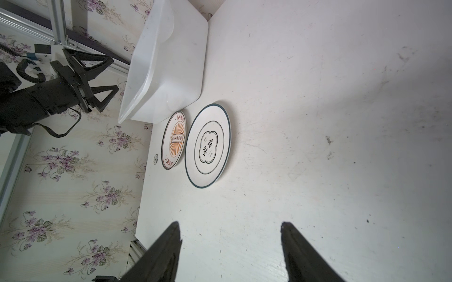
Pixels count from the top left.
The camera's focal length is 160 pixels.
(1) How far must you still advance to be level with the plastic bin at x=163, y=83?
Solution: approximately 33.4 cm
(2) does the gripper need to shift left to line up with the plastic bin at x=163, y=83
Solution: yes
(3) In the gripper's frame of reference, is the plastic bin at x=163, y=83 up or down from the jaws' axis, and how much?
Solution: up 3.0 cm
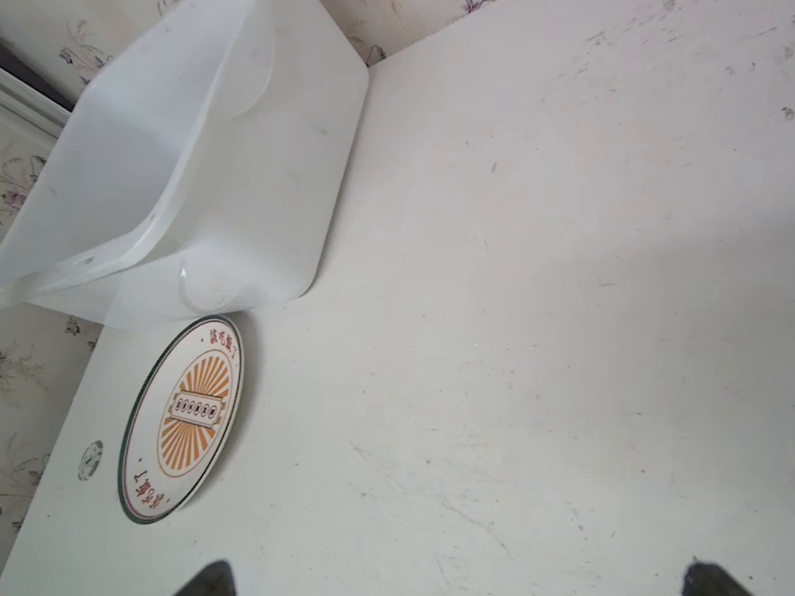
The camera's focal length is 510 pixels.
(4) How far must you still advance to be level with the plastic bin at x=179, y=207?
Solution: approximately 26.2 cm
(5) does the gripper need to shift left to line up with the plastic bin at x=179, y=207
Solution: yes
